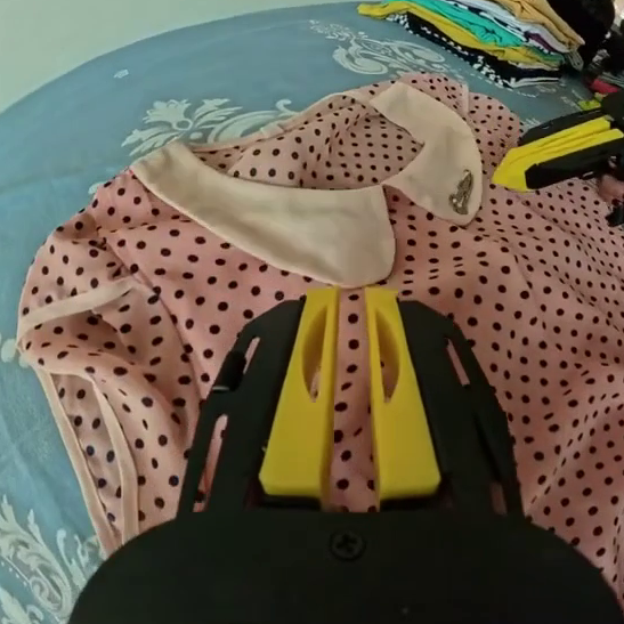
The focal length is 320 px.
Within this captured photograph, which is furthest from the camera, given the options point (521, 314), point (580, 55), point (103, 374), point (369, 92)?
point (580, 55)

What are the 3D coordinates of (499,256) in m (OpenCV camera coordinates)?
(0.168, -0.050, 0.255)

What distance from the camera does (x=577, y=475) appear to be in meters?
0.174

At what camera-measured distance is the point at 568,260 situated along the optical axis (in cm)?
26.6

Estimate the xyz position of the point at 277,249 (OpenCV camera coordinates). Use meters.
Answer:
(-0.028, -0.051, 0.259)

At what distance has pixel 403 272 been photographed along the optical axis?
25.6 cm

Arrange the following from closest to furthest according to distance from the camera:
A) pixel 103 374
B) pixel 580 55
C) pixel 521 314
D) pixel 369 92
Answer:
pixel 103 374 < pixel 521 314 < pixel 369 92 < pixel 580 55

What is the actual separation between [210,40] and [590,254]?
69.5 cm

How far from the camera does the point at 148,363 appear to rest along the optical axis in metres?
0.211

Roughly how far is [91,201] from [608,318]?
0.522m

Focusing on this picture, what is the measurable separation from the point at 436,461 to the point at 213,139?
375 mm

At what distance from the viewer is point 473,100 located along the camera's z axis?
14.99 inches

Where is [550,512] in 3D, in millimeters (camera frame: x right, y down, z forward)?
(168, 149, 164)

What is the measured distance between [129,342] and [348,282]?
17.2cm

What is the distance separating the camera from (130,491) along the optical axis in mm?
172

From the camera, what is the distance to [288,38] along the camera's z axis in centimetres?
47.2

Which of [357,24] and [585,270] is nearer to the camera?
[585,270]

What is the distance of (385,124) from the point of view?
0.355 metres

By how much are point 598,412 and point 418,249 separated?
213 mm

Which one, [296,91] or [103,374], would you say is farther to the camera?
[296,91]

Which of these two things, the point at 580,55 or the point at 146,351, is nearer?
the point at 146,351

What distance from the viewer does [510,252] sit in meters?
0.255

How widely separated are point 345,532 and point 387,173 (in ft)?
1.086
